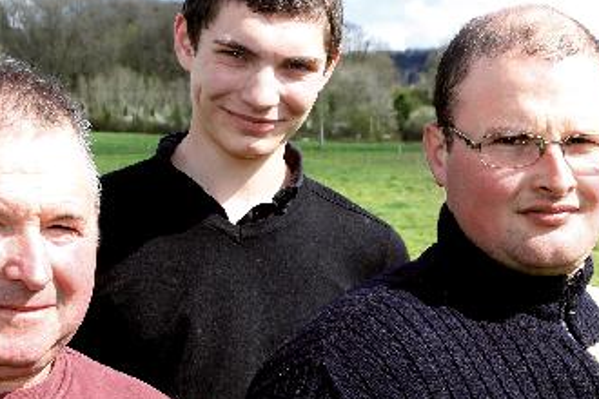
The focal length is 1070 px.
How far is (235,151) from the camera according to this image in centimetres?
326

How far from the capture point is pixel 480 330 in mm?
2315

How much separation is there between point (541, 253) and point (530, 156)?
212 mm

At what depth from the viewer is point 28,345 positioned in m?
2.09

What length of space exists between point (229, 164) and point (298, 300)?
48 cm

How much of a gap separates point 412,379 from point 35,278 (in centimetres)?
79

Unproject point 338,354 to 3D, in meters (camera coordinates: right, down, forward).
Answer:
(0.08, 0.32, 2.19)

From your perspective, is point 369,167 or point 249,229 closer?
point 249,229

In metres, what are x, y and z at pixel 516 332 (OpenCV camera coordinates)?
(0.48, 0.29, 2.35)

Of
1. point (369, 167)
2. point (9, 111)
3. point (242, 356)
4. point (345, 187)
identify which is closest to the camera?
point (9, 111)

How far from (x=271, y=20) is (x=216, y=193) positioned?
1.81 ft

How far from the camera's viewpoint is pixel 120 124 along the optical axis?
79.1 metres

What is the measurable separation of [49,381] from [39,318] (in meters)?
0.19

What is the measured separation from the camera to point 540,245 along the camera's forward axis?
2.34 meters

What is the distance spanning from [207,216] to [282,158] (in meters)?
0.41

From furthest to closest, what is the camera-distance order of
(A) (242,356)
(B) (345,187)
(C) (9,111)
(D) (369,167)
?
1. (D) (369,167)
2. (B) (345,187)
3. (A) (242,356)
4. (C) (9,111)

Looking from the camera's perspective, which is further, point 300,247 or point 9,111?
point 300,247

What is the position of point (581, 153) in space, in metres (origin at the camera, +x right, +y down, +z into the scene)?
(0.63, -0.10, 2.38)

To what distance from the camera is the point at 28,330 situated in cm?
209

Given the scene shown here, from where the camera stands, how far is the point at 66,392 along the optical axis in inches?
88.5

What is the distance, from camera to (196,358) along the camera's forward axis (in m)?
3.06

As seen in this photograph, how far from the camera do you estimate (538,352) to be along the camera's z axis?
2332 mm

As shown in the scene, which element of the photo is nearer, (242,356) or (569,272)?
(569,272)
